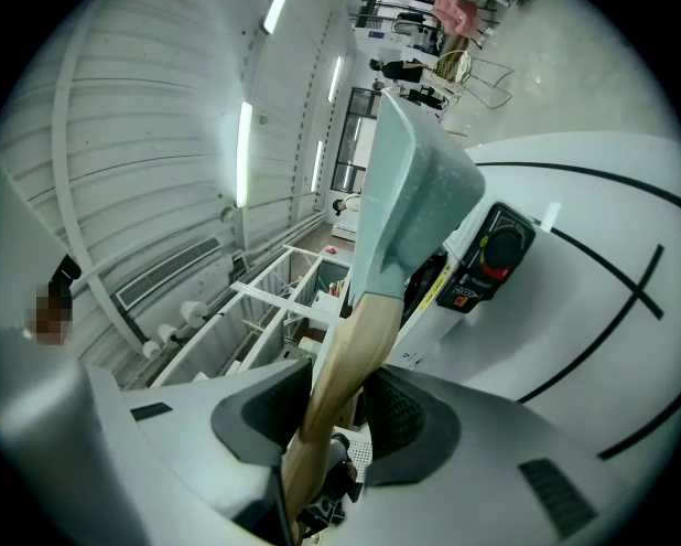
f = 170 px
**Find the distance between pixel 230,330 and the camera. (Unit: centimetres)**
125.1 cm

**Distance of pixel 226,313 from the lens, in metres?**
1.089 m

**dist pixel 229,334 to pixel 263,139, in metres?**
2.708 m

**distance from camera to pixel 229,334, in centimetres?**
124.5 cm

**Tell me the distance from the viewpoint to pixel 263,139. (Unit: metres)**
2.028 m

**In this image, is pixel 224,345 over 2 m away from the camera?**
Nope

